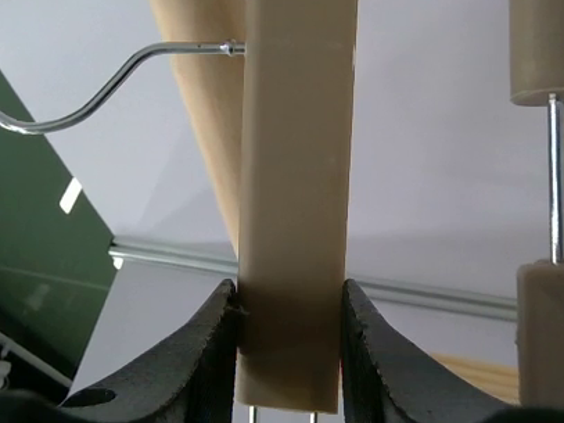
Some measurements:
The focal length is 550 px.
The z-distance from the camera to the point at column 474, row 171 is 585 millimeters.
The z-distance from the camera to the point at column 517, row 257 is 715 millimeters.
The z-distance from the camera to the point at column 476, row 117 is 518 millimeters.
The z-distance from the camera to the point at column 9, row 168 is 1238 millimeters.
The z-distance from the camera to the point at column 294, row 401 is 131 millimeters.
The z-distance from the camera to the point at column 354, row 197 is 680 millimeters.
